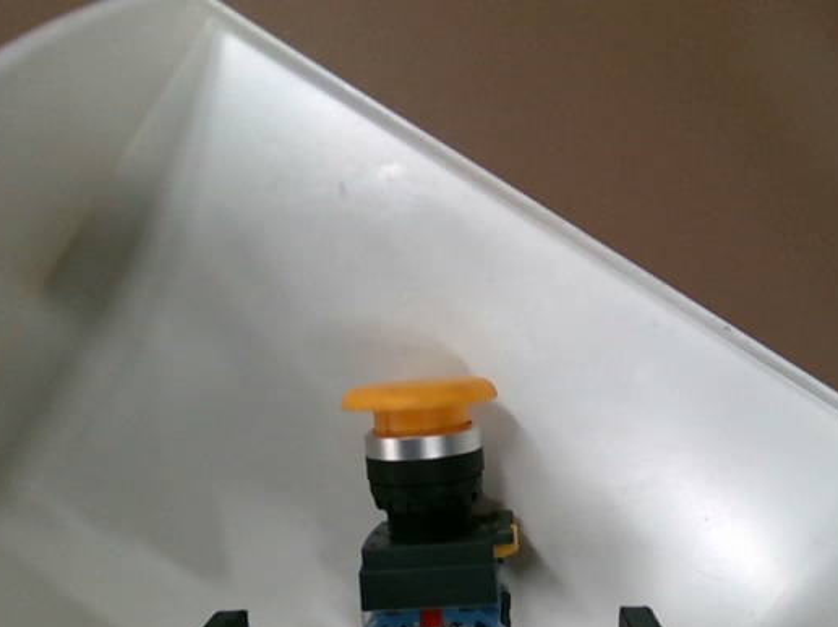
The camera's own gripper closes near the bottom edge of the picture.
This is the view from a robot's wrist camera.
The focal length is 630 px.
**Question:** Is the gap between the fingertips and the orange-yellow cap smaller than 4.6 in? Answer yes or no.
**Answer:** Yes

